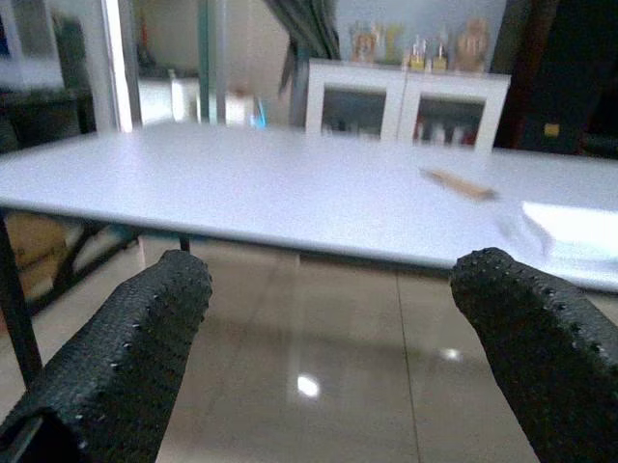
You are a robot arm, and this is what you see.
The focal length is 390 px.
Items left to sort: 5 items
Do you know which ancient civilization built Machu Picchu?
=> Machu Picchu was built by the Inca.
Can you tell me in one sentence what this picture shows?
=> It shows a room with a large pale table holding a thin brown object and a white item, seen between my two dark gripper fingers.
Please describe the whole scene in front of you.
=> A wide, pale table stands on a shiny tiled floor, with a thin brown object and a white item toward its right side. Behind it is a white cabinet with glass-paned doors and several ornaments or bottles on top, next to a dark curtain. My two dark, textured gripper fingers are in the foreground.
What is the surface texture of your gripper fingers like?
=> Dark, rough and bumpy
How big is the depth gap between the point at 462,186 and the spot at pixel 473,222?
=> 138 millimeters.
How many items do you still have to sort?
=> I still have 5 items to sort.
